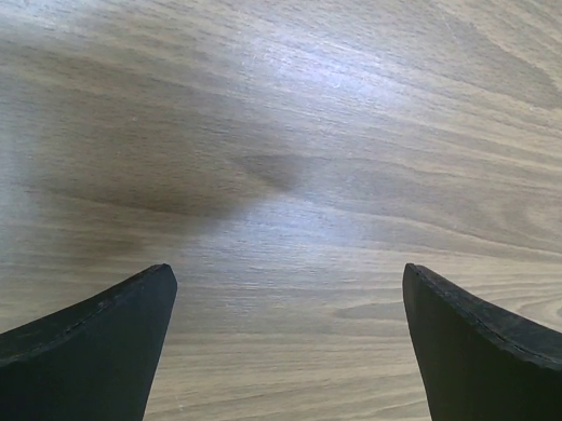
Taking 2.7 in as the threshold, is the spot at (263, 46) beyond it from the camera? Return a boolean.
True

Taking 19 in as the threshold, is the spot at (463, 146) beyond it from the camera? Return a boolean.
False

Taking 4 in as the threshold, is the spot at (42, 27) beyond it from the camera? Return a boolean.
True

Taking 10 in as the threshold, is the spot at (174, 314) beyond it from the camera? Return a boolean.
False

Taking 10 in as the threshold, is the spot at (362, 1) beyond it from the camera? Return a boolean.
False

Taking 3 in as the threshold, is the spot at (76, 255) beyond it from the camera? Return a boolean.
True

